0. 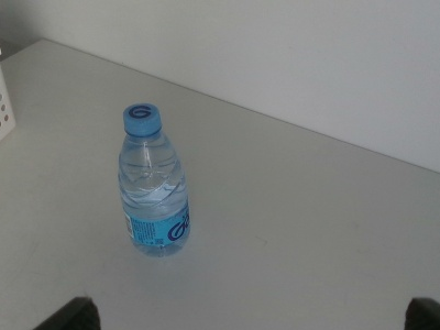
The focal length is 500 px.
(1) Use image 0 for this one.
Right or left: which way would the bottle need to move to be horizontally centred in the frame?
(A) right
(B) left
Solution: (A)
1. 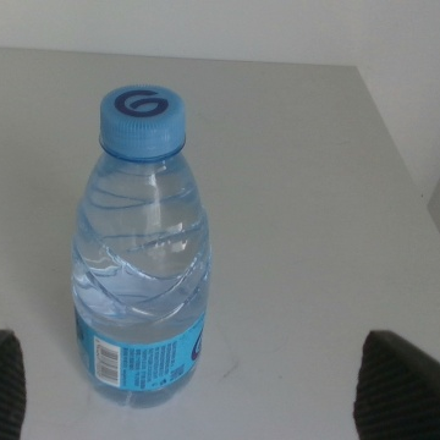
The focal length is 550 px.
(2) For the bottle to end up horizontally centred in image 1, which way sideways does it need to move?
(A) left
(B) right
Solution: (B)
